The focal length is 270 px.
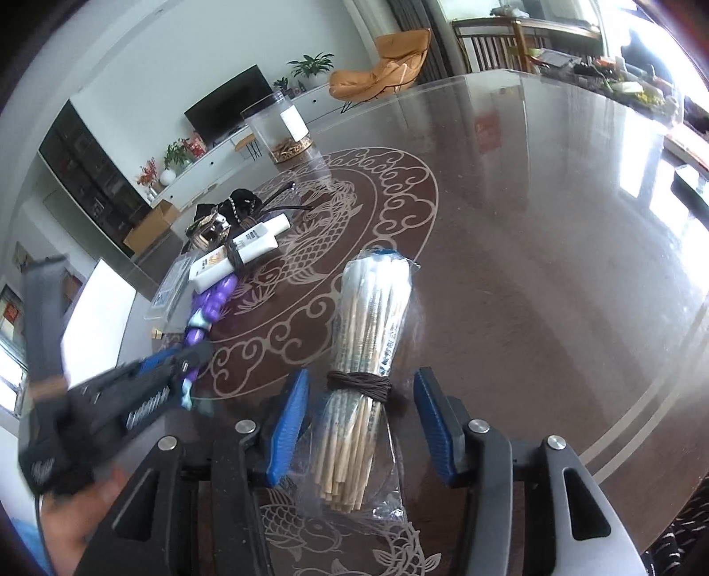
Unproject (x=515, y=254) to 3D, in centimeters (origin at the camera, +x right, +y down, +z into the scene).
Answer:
(9.7, -3.1, 14.8)

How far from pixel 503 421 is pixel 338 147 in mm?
388

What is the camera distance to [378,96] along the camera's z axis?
1.481 metres

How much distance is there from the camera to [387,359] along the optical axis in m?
0.120

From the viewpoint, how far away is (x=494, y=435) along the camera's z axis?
0.231ft

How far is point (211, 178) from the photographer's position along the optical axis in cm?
237.1

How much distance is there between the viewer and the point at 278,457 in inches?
2.80

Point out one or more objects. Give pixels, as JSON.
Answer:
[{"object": "clear jar", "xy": [278, 132]}, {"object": "glass-topped table", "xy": [531, 265]}]

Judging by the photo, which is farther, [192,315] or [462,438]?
[192,315]

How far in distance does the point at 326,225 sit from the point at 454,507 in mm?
228

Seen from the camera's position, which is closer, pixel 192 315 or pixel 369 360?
pixel 369 360

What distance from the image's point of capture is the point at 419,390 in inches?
4.18

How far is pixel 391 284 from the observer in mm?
130

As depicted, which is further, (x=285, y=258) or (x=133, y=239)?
(x=133, y=239)

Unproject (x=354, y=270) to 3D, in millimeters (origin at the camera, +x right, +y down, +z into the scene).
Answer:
(-2, -17, 137)

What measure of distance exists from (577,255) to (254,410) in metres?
0.226

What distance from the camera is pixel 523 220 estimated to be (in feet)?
0.523

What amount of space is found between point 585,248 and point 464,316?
0.099m
